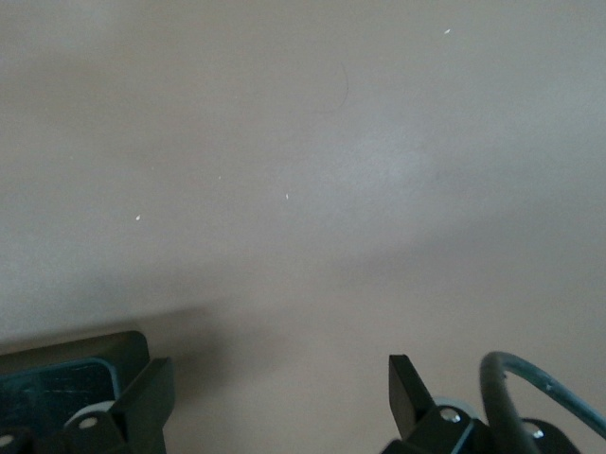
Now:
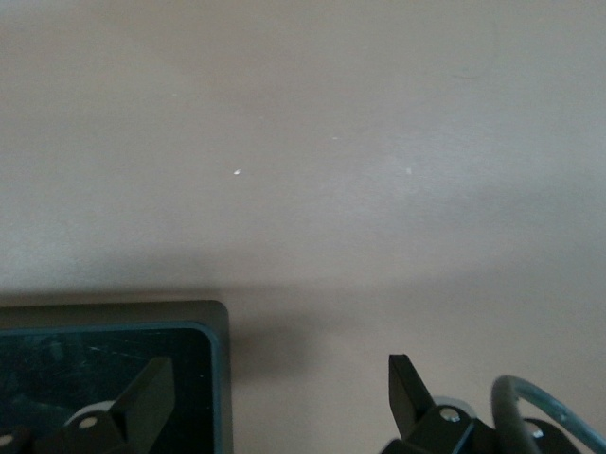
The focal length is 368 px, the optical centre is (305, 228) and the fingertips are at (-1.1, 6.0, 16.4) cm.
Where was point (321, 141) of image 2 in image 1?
[208, 181]
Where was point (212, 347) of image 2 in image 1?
[113, 381]
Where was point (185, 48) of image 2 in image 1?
[75, 116]
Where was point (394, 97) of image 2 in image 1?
[266, 136]
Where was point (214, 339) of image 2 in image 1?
[113, 369]
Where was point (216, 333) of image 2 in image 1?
[116, 363]
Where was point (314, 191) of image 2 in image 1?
[208, 225]
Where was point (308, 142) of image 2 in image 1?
[196, 184]
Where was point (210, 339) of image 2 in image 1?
[112, 372]
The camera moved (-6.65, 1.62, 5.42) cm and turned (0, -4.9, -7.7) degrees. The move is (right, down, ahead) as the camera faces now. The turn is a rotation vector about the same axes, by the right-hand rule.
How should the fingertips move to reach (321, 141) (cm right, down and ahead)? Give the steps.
Match in image 1: (208, 181)
Lens distortion: small
Without the rotation = (208, 181) rotated by (0, 4.9, 7.7) degrees = (248, 172)
Disparity in x = 248 - 321 = -73 px
Pixels from centre = 248 - 305 = -57 px
Depth = (focal length × move right - pixels from centre × move ahead) / disparity = (368 × (-6.65) - (-57) × 5.42) / (-73) = (-2447.2 - (-308.94)) / (-73) = -2138.26 / (-73) = 29.3 cm
Right of the camera = (x - centre x) × depth / focal length = (321 - 305) × 29.3 / 368 = 1.3 cm
Down from the camera = (y - centre y) × depth / focal length = (141 - 228) × 29.3 / 368 = -6.9 cm
Offset = (right, down, depth) - fingertips = (1.3, -6.9, 29.3) - (-1.1, 6.0, 16.4) = (2.4, -12.9, 12.9) cm
If I closed now, would that point be between the fingertips? no
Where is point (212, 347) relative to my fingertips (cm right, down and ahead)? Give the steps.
Match in image 1: (113, 381)
Lens distortion: small
Without the rotation = (113, 381) rotated by (0, 4.9, 7.7) degrees = (134, 351)
Disparity in x = 134 - 212 = -78 px
Pixels from centre = 134 - 305 = -171 px
Depth = (focal length × move right - pixels from centre × move ahead) / disparity = (368 × (-6.65) - (-171) × 5.42) / (-78) = (-2447.2 - (-926.82)) / (-78) = -1520.38 / (-78) = 19.5 cm
Right of the camera = (x - centre x) × depth / focal length = (212 - 305) × 19.5 / 368 = -4.9 cm
Down from the camera = (y - centre y) × depth / focal length = (347 - 228) × 19.5 / 368 = 6.3 cm
Offset = (right, down, depth) - fingertips = (-4.9, 6.3, 19.5) - (-1.1, 6.0, 16.4) = (-3.8, 0.3, 3.1) cm
If I closed now, would that point be between the fingertips? no
